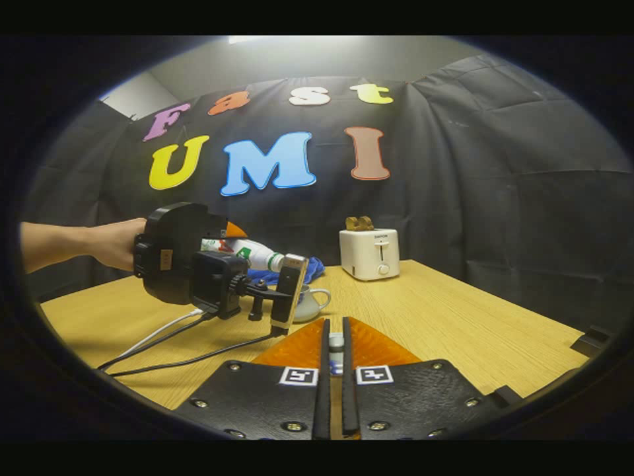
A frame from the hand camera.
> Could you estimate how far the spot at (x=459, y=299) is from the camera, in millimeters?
That's 330 mm.
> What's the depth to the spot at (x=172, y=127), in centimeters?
75.8 cm from the camera.
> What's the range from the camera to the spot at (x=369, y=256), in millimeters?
That's 534 mm.
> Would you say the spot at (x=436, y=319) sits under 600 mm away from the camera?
Yes.
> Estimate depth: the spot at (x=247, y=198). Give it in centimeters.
Looks like 74.0 cm.
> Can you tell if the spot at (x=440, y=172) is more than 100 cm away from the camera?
No.
